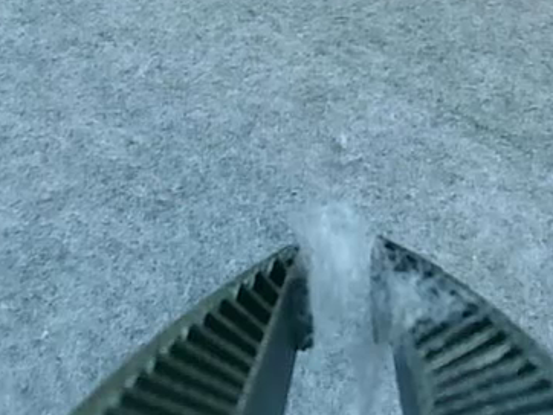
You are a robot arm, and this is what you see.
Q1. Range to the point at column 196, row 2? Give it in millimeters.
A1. 310 millimeters.

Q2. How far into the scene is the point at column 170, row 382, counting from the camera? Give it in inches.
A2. 3.9 inches.

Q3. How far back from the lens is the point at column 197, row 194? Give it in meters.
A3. 0.250 meters.

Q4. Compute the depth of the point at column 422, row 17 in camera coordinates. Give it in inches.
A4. 11.2 inches.

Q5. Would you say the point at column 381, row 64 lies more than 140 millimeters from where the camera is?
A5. Yep.

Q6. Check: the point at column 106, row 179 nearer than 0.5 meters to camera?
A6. Yep.

